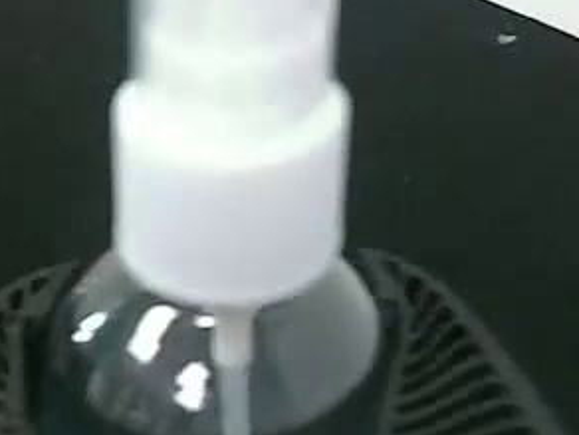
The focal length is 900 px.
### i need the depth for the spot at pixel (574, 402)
22.5 cm

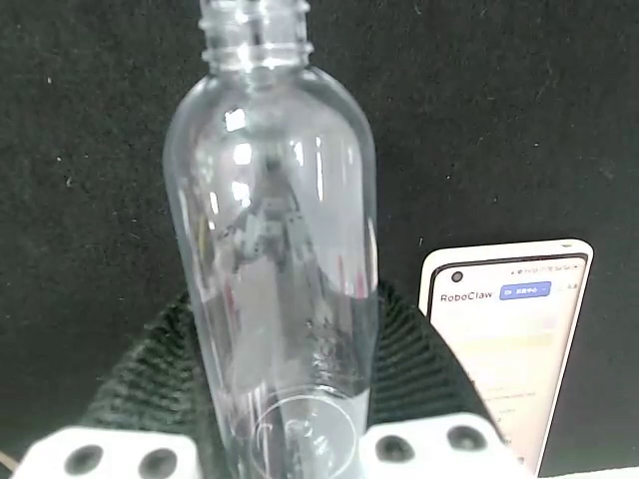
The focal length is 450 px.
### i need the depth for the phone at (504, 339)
20.1 cm

